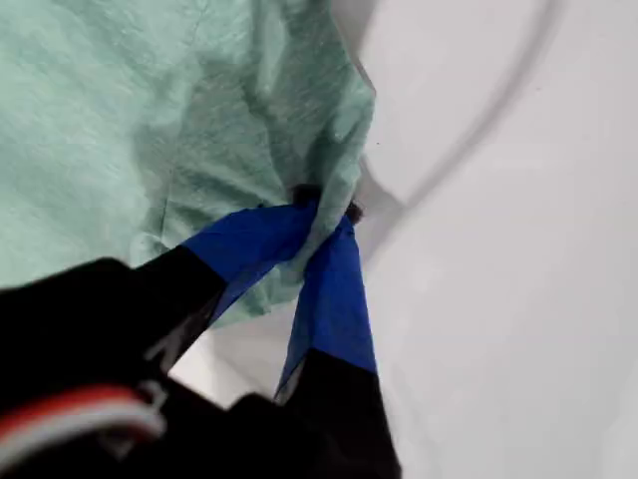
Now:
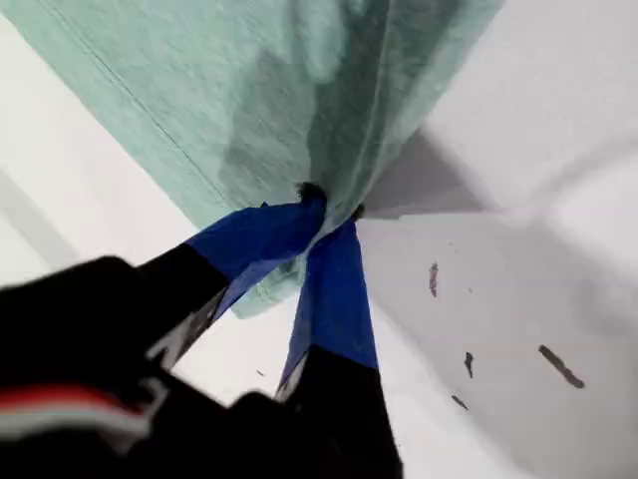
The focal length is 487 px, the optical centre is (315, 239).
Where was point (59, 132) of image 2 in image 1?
out of view
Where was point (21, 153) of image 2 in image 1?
out of view
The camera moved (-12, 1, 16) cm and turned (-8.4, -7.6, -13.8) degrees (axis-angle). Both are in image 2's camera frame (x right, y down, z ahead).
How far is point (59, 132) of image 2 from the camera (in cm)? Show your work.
In image 1: out of view, so can't triangulate
Depth by eye ≈ 20.4 cm
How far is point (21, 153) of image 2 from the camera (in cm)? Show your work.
In image 1: out of view, so can't triangulate
Depth by eye ≈ 22.6 cm
